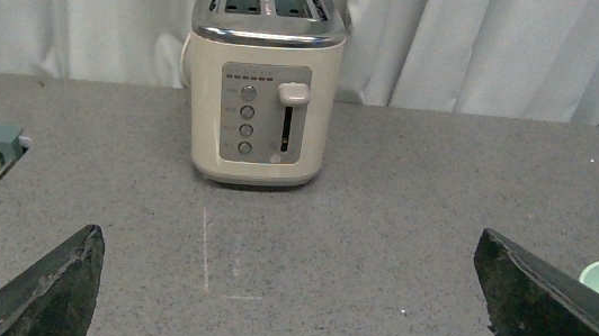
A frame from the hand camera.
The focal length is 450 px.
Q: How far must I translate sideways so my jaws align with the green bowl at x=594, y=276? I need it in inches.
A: 10.8 in to the right.
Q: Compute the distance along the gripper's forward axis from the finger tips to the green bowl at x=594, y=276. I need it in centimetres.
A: 18.6 cm.
